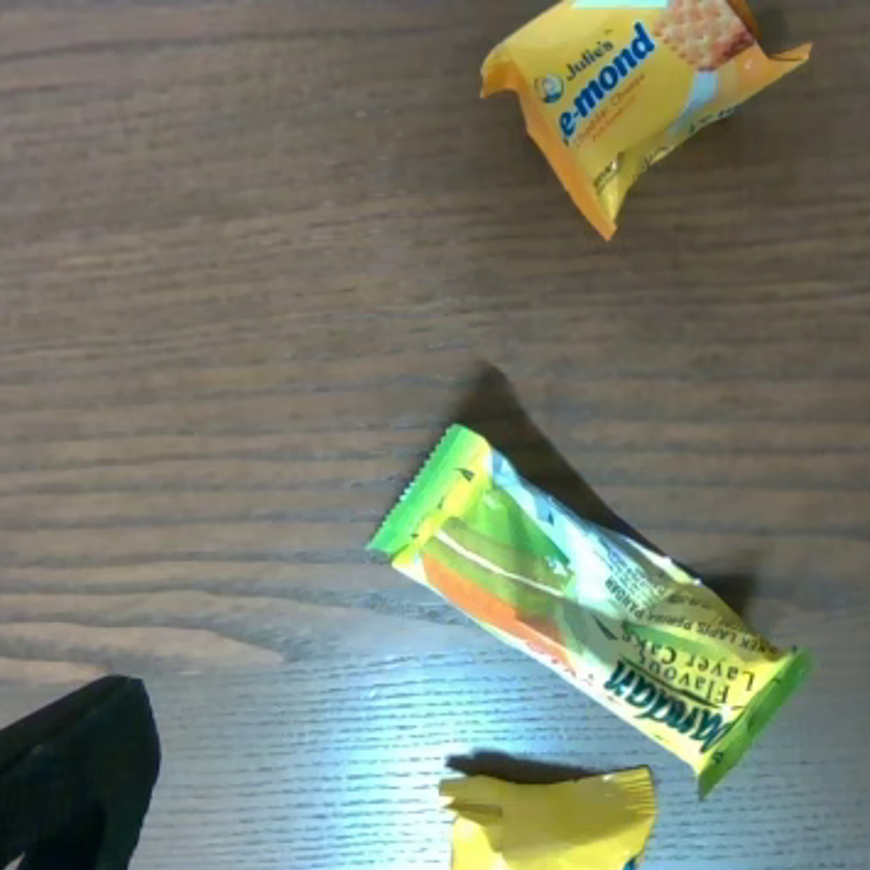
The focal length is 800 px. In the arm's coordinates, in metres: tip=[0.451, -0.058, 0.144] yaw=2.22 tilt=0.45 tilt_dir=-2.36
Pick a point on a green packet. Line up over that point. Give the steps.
Green packet: at (591, 601)
Going straight down, the gripper lands at: (538, 563)
Gap right in the image ≈ 0.015 m
Gap up in the image ≈ -0.012 m
Image right, in the arm's axes = (cos(yaw), sin(yaw)) = (cos(2.22), sin(2.22)) = (-0.605, 0.797)
Image up, in the arm's axes = (-sin(yaw), cos(yaw)) = (-0.797, -0.605)
Move = gap right * image right + gap up * image up = 0.015 * (-0.605, 0.797) + (-0.012) * (-0.797, -0.605) = (0.000, 0.019) m
New position = tip + move = (0.451, -0.058) + (0.000, 0.019) = (0.451, -0.039) m
Length of the move = sqrt(0.000^2 + 0.019^2) = 0.019 m
Already lined up (within 0.02 m)? 0.019 < 0.02, so yes
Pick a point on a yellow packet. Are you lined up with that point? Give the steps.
Yellow packet: at (537, 832)
Going straight down, the gripper lands at: (538, 563)
Gap right in the image ≈ 0.001 m
Gap up in the image ≈ -0.080 m
Image right, in the arm's axes = (cos(yaw), sin(yaw)) = (cos(2.22), sin(2.22)) = (-0.605, 0.797)
Image up, in the arm's axes = (-sin(yaw), cos(yaw)) = (-0.797, -0.605)
Move = gap right * image right + gap up * image up = 0.001 * (-0.605, 0.797) + (-0.080) * (-0.797, -0.605) = (0.063, 0.049) m
New position = tip + move = (0.451, -0.058) + (0.063, 0.049) = (0.514, -0.009) m
Length of the move = sqrt(0.063^2 + 0.049^2) = 0.080 m
Lined up (within 0.02 m)? 0.080 >= 0.02, so no
